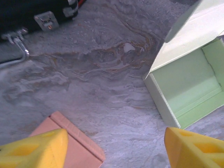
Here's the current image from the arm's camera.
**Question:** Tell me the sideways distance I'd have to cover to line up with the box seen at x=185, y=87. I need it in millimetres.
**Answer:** right: 138

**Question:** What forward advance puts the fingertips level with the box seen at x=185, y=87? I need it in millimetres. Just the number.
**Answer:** 172

